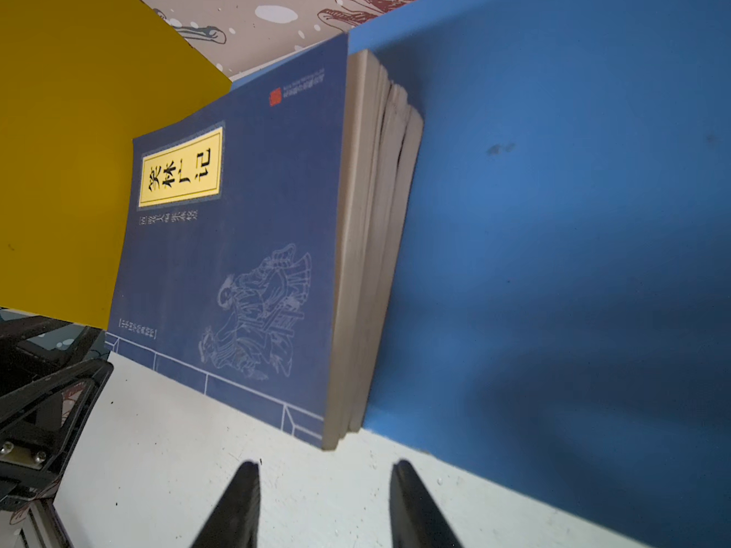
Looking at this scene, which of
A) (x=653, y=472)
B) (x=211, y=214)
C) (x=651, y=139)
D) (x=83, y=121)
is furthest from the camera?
(x=83, y=121)

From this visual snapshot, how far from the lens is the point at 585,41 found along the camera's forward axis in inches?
5.58

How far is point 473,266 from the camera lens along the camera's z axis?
0.14 metres

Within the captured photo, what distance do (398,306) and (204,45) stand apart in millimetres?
642

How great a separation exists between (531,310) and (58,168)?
9.98 inches

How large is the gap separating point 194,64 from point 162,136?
9.0 centimetres

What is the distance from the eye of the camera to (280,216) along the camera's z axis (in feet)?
0.46

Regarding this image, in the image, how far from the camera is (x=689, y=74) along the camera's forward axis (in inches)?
4.80

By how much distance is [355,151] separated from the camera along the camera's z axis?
0.12 m

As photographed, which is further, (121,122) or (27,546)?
(27,546)

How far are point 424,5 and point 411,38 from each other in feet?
0.06

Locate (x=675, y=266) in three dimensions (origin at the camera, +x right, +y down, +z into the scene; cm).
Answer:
(8.3, -0.2, 11.0)

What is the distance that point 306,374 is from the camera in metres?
0.13

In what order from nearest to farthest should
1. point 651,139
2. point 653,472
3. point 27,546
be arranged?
point 653,472 < point 651,139 < point 27,546

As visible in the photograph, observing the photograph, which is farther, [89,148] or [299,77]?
[89,148]

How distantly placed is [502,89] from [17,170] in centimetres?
24.8

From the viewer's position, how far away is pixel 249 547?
81 mm

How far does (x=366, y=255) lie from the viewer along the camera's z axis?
0.448 ft

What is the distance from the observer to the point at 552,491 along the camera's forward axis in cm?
11.0

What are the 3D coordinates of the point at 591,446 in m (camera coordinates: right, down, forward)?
(0.060, 0.043, 0.108)

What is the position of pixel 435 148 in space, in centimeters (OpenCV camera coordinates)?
(2.9, -5.1, 16.3)

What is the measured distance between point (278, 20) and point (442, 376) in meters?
0.55

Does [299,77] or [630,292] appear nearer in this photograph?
[630,292]
